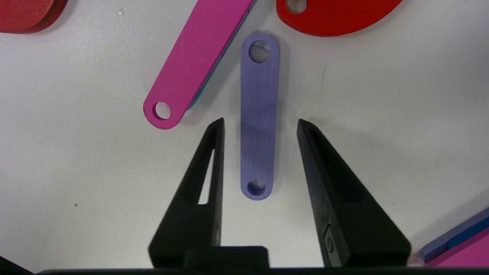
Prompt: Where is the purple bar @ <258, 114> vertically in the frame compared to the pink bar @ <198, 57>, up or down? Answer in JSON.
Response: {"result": "down"}

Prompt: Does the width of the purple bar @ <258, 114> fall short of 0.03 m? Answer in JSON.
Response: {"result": true}

